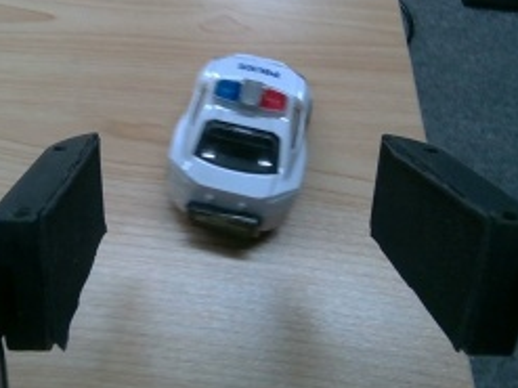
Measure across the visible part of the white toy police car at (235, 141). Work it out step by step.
True size ~ 4.0 cm
Edge pixels: (176, 126), (306, 159)
Apparent size = sqrt((306 - 176)**2 + (159 - 126)**2) = 134 px
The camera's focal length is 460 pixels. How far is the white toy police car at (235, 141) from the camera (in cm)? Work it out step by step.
Distance from the camera = focal length * true size / apparent size = 460 * 4.0 / 134 = 13.7 cm
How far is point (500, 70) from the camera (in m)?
1.029
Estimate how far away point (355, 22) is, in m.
0.200
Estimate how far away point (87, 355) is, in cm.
12.7
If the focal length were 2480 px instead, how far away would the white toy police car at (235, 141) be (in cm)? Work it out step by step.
Distance from the camera = focal length * true size / apparent size = 2480 * 4.0 / 134 = 74.0 cm
